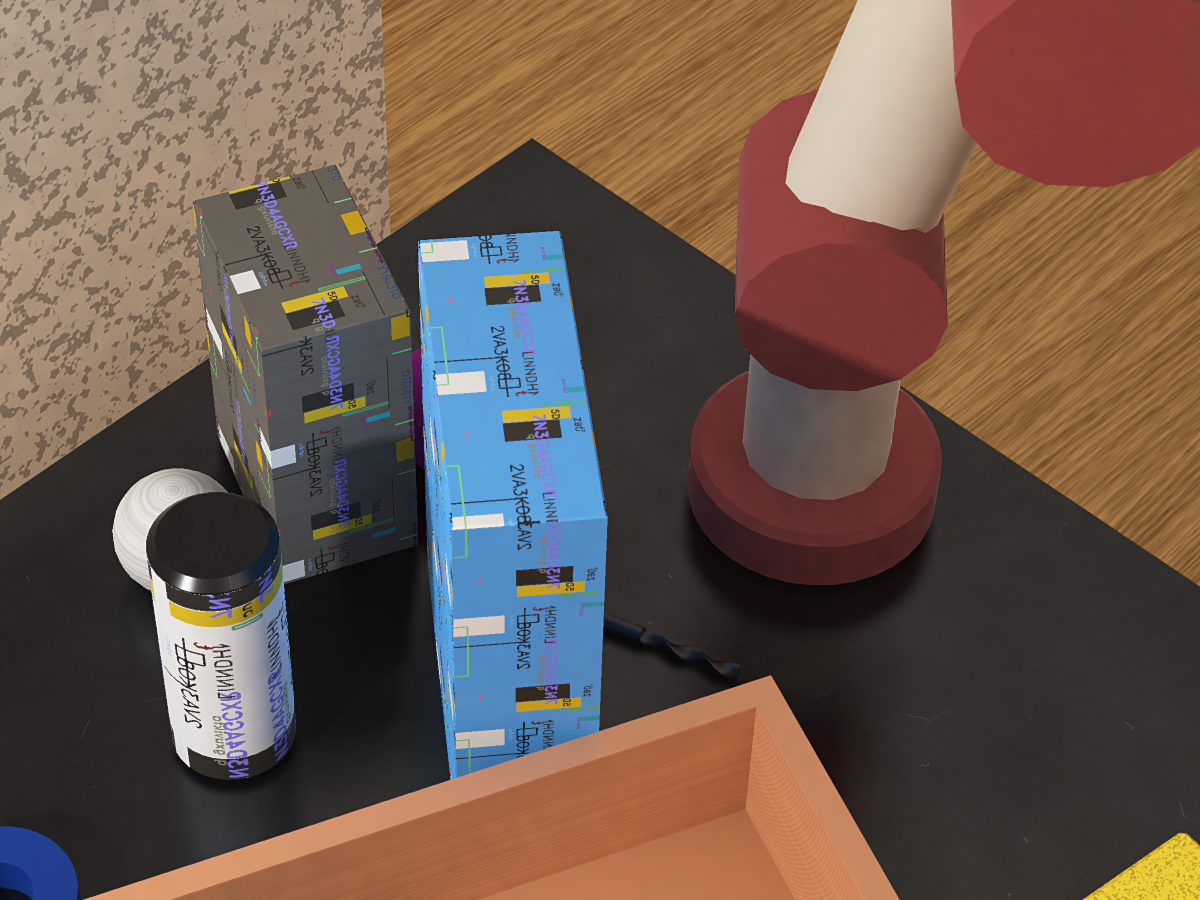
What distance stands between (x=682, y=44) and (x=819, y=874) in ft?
5.124

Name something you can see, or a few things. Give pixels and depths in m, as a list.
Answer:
- can [223,634]: 1.182 m

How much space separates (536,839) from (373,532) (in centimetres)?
19.0

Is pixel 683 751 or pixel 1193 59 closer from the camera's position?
pixel 1193 59

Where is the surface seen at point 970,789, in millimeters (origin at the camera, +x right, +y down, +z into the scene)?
(159, 145, 1267)

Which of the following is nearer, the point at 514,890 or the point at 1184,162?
the point at 514,890

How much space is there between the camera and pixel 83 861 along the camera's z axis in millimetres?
1232

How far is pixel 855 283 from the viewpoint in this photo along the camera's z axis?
3.958 feet

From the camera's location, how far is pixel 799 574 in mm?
1331

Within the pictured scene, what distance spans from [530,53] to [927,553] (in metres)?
1.362

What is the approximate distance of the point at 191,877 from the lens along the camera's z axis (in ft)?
3.738

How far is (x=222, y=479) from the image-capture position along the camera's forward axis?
4.509 feet

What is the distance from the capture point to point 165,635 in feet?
3.928

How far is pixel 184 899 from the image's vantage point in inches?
44.73

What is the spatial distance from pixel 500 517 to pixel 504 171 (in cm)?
46.0

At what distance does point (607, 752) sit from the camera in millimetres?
1183

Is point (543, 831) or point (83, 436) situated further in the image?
point (83, 436)

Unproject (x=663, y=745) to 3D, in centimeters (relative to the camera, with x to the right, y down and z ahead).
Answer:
(2.6, 11.9, 119.3)
